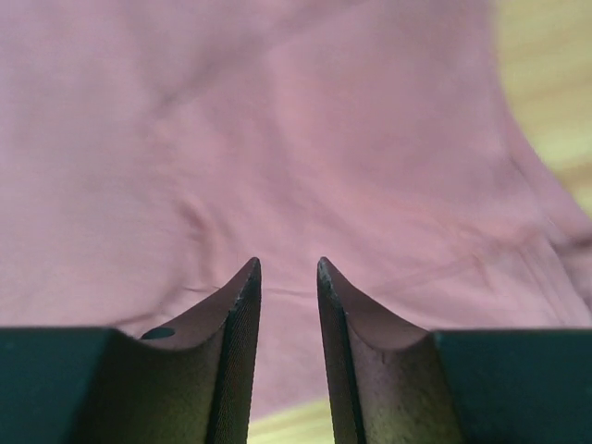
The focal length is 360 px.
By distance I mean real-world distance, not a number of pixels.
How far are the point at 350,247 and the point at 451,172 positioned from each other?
0.075 metres

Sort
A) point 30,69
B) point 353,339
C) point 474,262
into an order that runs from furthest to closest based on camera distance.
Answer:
point 474,262, point 30,69, point 353,339

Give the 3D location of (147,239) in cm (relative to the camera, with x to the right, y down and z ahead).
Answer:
(-8.9, 1.2, 22.1)

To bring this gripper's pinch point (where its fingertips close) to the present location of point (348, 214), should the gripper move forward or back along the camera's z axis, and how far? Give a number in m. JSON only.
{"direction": "forward", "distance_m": 0.068}

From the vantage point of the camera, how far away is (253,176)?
210 millimetres

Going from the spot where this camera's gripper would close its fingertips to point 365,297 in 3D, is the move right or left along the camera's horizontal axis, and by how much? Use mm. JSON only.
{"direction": "right", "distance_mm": 22}

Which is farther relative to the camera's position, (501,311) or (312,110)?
(501,311)

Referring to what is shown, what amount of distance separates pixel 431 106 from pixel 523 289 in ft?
0.451

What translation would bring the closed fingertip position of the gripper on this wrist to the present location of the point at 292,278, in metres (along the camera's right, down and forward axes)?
(0.002, 0.017, 0.081)

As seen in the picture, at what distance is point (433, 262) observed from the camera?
228mm

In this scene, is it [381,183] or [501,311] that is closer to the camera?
[381,183]

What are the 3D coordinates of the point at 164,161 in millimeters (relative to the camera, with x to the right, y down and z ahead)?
(-74, -34, 207)

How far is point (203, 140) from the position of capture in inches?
8.00

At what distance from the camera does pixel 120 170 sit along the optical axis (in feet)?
0.682

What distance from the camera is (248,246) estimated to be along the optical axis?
0.729 ft

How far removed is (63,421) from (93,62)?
21.0cm

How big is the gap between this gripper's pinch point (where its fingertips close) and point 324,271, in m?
0.022

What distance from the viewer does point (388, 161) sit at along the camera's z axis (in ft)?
0.682

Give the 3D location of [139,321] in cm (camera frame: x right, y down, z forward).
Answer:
(-10.2, 6.7, 23.8)

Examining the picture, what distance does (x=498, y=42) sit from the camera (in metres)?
0.190

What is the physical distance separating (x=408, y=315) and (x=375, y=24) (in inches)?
7.01

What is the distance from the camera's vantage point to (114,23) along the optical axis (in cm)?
18.5

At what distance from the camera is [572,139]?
206 mm

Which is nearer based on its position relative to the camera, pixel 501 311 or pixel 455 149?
pixel 455 149

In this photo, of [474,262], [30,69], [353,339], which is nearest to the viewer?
[353,339]

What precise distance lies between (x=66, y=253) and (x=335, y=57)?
0.200 meters
